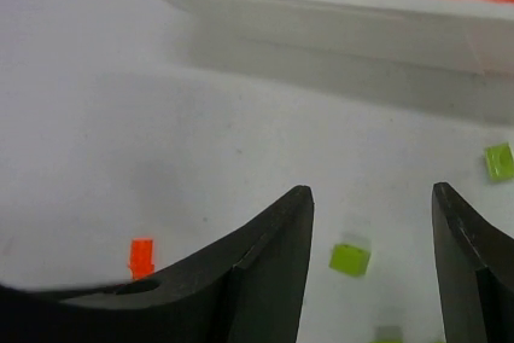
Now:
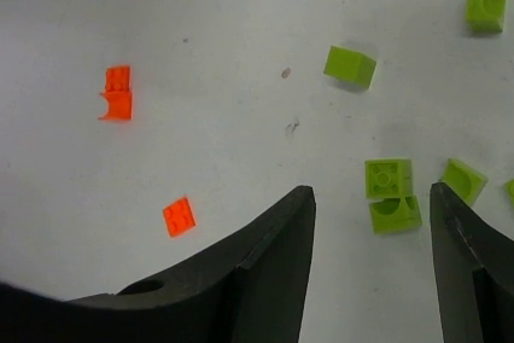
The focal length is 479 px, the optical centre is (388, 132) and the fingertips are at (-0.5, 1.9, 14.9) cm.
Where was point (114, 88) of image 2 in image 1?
[138, 260]
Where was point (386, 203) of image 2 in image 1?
out of view
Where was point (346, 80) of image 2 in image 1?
[348, 272]
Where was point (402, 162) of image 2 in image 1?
out of view
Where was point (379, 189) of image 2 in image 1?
out of view
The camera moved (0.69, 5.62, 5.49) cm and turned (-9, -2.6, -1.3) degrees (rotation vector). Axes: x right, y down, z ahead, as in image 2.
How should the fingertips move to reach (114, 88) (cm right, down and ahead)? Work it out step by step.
In image 1: (138, 260)
Lens distortion: small
Without the rotation = (138, 260) rotated by (9, 2.6, 1.3) degrees = (170, 175)
Parallax in y = 175 - 88 = 87 px
Pixels from centre = 175 - 132 = 43 px
Depth = (focal length · move down - pixels from centre · move ahead) / parallax = (479 · 5.62 - 43 · 5.49) / 87 = (2691.98 - 236.07) / 87 = 2455.91 / 87 = 28.2 cm
Right of the camera ≈ -16.3 cm
Down from the camera ≈ -2.7 cm
Offset = (right, down, depth) - fingertips = (-16.3, -2.7, 28.2) - (-0.5, 1.9, 14.9) = (-15.8, -4.6, 13.3) cm
Would the fingertips close on that exact spot? no
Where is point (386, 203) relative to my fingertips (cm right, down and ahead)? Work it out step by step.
In image 1: out of view, so can't triangulate
Depth by eye ≈ 19.8 cm
Right of the camera = (x - centre x) · depth / focal length = (386 - 388) · 19.8 / 479 = -0.1 cm
Down from the camera = (y - centre y) · depth / focal length = (203 - 132) · 19.8 / 479 = 2.9 cm
Offset = (right, down, depth) - fingertips = (-0.1, 2.9, 19.8) - (-0.5, 1.9, 14.9) = (0.4, 1.0, 4.9) cm
Would the fingertips close on that exact spot? no
